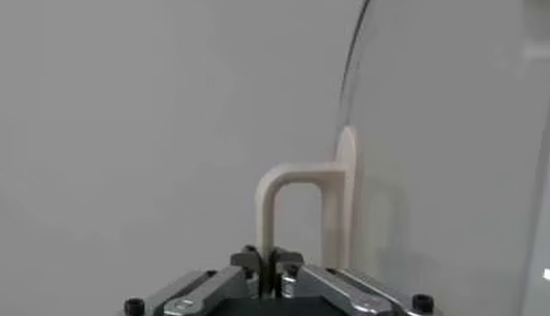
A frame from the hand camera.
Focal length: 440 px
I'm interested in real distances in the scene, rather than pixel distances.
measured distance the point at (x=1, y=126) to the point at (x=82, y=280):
22.5 cm
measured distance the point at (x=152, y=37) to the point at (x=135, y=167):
15.8 cm
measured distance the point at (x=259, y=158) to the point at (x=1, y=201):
34.2 cm
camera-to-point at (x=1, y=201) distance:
53.9 cm
